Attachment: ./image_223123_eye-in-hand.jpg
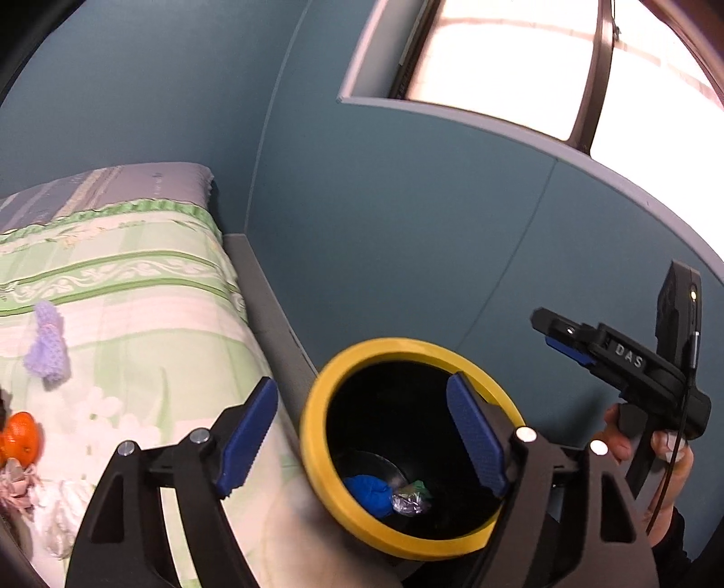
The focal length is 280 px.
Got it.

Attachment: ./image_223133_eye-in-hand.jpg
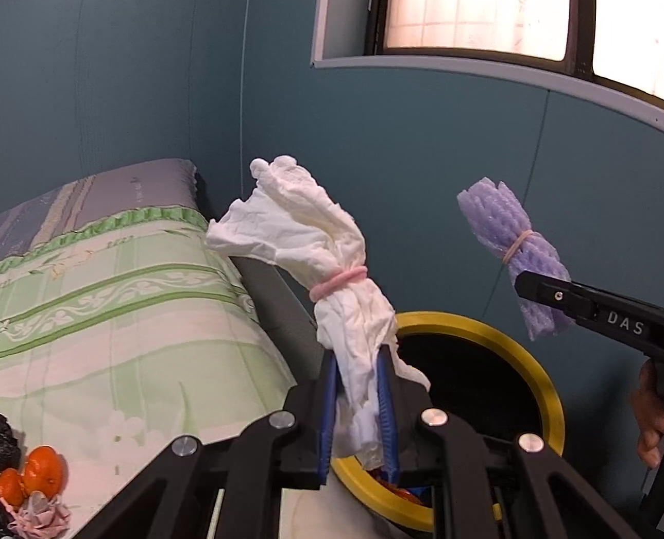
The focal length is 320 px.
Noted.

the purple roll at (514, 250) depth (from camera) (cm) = 19.4
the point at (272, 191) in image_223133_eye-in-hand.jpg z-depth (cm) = 13.2
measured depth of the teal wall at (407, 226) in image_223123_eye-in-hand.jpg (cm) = 54.2
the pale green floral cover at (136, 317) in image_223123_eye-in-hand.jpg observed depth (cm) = 26.2
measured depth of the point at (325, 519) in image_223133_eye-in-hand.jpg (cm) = 20.6
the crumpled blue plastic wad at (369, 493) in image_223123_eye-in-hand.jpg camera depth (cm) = 35.3
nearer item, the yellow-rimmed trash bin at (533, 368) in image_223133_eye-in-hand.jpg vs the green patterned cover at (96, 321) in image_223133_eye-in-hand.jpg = yellow-rimmed trash bin
